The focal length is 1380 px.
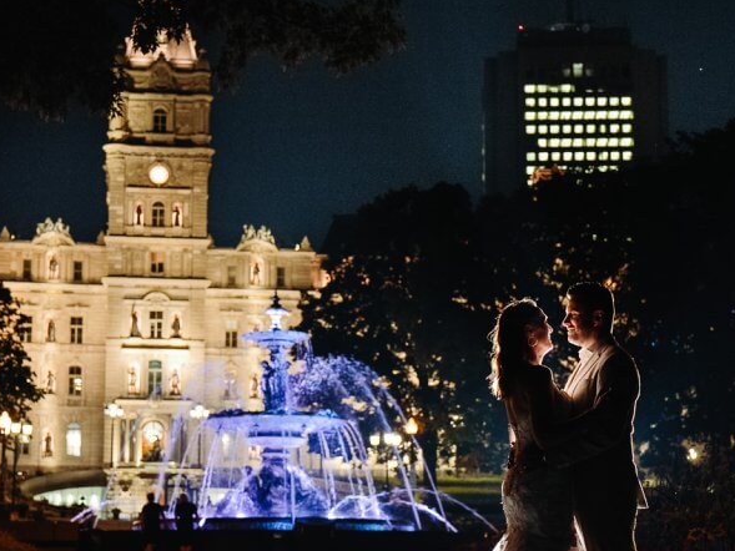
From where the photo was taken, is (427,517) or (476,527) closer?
(476,527)

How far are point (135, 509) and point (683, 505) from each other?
56.8 metres

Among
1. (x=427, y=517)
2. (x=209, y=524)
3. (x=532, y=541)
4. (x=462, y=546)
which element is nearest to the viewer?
(x=532, y=541)

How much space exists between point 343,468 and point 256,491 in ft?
146

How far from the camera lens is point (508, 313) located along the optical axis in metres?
7.21

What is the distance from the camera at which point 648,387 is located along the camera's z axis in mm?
40289

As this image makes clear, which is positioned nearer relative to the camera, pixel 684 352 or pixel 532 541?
pixel 532 541

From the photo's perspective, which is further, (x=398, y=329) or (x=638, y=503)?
(x=398, y=329)

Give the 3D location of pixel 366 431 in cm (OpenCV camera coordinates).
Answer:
(-5, 604, 5306)

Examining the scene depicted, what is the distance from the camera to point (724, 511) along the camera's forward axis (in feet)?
45.8

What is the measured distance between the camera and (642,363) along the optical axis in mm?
39686

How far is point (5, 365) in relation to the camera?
4344cm

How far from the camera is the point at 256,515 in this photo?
28.3 meters

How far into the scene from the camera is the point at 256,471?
96.5ft

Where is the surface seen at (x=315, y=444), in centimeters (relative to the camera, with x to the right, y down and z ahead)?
(-138, 445, 3622)

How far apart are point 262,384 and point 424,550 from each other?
6806mm

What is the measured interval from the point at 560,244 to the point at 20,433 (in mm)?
19583

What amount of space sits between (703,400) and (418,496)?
15.6 meters

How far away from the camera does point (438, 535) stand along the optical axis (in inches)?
966

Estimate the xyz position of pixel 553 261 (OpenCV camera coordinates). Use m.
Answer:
(6.04, -0.46, 44.85)

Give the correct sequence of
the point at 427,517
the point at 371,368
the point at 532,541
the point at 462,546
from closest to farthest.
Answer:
the point at 532,541 < the point at 462,546 < the point at 427,517 < the point at 371,368

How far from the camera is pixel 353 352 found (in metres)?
50.2

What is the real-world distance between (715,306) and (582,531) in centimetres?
3346
